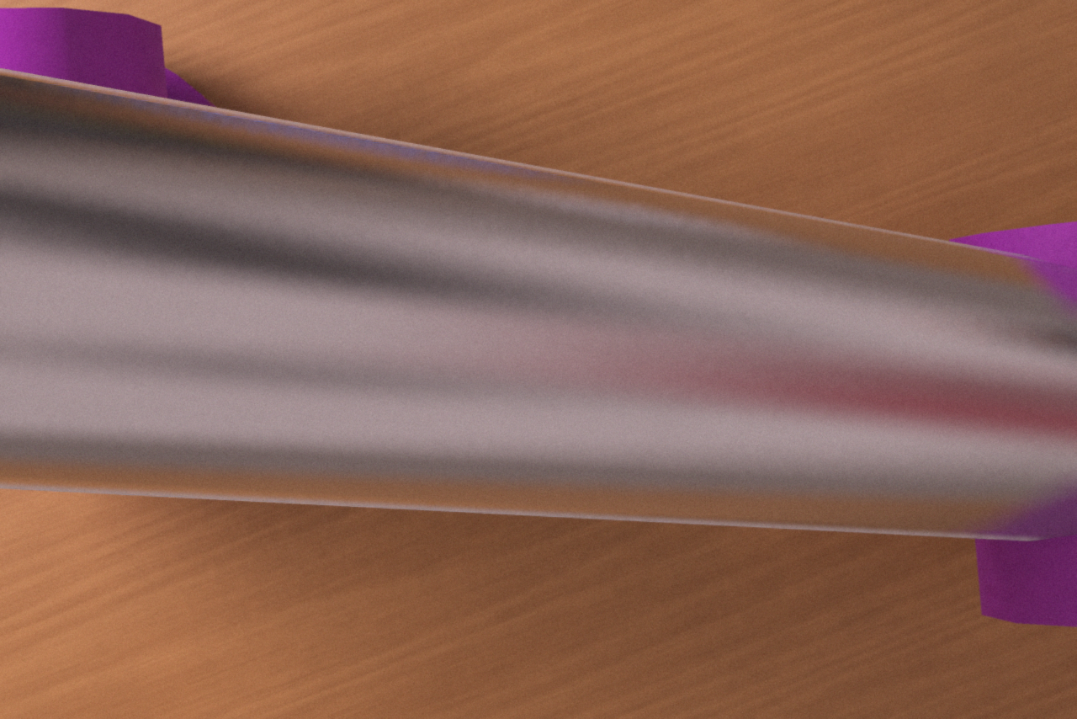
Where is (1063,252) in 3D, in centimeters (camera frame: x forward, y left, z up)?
(48.5, -12.6, 2.6)

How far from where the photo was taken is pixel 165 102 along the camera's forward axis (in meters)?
0.343

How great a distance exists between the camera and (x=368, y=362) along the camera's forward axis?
34.0cm

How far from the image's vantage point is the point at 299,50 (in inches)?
24.29

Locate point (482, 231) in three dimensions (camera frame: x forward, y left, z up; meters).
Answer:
(0.358, 0.010, 0.023)

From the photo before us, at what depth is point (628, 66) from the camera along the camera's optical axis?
24.29 inches

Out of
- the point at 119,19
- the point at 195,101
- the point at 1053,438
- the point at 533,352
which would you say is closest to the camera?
the point at 533,352

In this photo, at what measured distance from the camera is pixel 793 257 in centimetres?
40.8

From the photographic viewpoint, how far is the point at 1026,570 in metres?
0.498

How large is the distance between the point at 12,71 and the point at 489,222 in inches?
3.38

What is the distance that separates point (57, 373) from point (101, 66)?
8.06 inches

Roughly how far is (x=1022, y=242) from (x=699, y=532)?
164 millimetres

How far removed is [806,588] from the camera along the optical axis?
2.024 ft

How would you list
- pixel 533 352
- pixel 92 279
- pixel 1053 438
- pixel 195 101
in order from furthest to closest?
pixel 195 101 → pixel 1053 438 → pixel 533 352 → pixel 92 279

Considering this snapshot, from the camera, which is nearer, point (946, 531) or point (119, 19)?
point (946, 531)

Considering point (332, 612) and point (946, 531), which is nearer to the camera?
point (946, 531)

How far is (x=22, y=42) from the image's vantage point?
48.5 cm

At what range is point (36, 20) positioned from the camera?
487 mm

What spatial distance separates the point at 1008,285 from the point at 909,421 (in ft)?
0.166

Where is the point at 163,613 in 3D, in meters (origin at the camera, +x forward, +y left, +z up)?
(0.617, 0.114, -0.077)

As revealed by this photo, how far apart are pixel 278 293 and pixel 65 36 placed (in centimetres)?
18.9

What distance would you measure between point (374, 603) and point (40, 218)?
0.328 metres

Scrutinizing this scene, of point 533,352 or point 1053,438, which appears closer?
point 533,352
